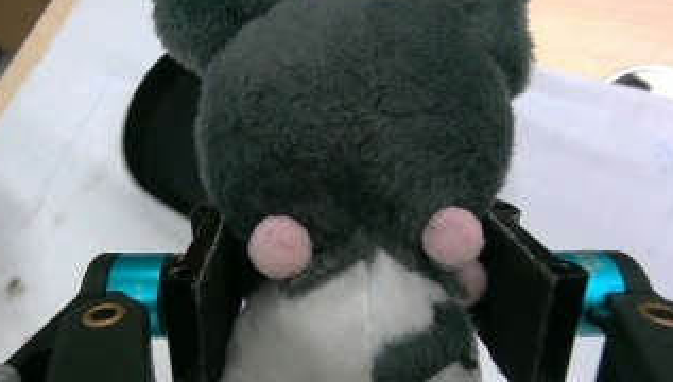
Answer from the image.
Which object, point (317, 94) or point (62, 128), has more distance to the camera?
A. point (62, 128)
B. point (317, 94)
A
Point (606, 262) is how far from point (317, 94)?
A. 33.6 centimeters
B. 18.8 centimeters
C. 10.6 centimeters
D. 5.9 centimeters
D
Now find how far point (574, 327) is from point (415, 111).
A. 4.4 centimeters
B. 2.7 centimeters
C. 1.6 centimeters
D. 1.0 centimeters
A
